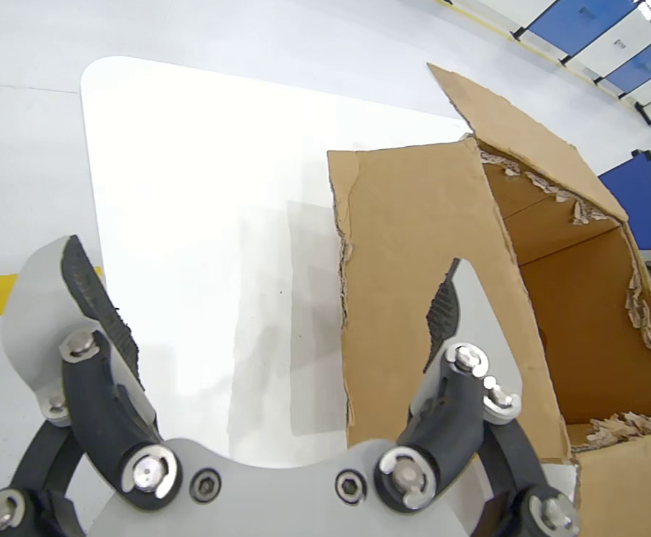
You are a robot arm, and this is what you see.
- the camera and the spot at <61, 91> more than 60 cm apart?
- yes
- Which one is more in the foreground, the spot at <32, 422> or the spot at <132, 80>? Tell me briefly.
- The spot at <132, 80> is closest.
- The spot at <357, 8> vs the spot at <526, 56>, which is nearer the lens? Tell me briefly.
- The spot at <357, 8> is closest.
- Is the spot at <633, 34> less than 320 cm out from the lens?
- no
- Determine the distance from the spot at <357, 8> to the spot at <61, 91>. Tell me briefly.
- Looks like 205.7 cm.
